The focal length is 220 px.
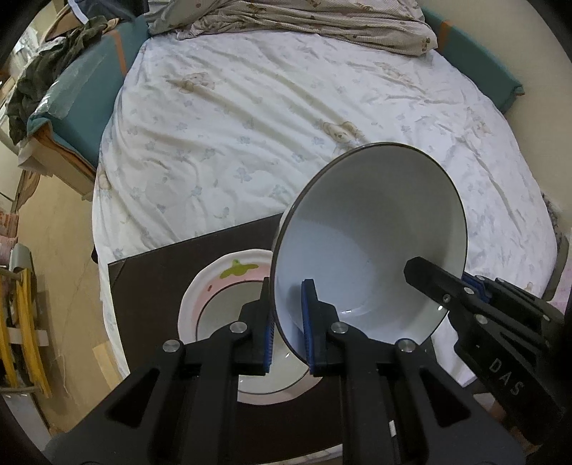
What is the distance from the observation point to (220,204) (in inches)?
13.32

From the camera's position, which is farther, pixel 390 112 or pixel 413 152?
pixel 390 112

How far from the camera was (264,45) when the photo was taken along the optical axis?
0.52m

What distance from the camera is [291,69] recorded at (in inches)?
17.71

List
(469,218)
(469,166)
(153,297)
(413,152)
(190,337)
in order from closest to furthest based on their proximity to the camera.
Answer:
(413,152), (190,337), (153,297), (469,218), (469,166)

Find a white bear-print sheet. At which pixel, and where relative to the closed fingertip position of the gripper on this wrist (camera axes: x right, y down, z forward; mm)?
(250, 125), offset (-72, -237, 259)

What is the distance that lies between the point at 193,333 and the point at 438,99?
2.688 ft

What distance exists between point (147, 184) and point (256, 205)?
0.22 metres

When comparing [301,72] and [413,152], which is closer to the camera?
[413,152]

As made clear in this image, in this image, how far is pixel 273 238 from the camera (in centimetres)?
32.4

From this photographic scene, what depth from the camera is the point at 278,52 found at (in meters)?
0.49

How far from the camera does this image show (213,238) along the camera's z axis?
12.47 inches

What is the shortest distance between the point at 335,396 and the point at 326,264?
0.25 metres

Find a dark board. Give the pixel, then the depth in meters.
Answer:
(150, 286), 0.284 meters

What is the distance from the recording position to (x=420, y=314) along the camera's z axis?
5.26 inches

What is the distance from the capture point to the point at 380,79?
0.46 m

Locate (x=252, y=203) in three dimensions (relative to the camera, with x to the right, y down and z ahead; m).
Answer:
(-0.054, -0.041, 0.342)

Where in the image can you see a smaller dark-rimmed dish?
(222,315)

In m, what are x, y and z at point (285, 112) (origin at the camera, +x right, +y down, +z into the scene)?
(-0.003, -0.238, 0.403)

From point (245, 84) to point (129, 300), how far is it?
498 mm
